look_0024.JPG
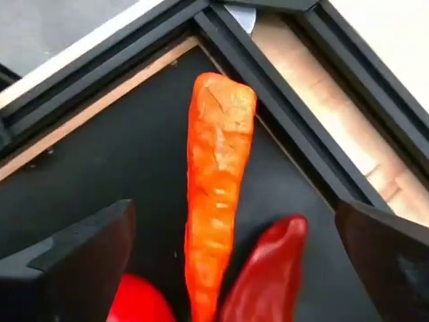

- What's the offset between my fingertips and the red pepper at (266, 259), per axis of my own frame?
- Right 1.9 cm, down 5.0 cm, forward 3.3 cm.
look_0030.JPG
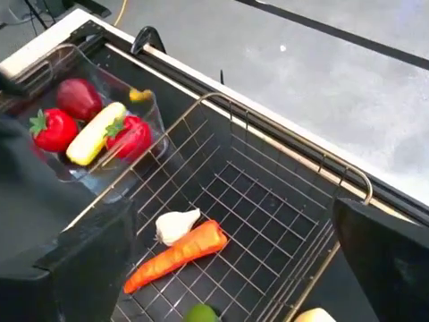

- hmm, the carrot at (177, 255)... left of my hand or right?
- Left.
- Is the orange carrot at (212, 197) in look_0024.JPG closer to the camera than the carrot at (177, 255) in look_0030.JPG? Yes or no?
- Yes.
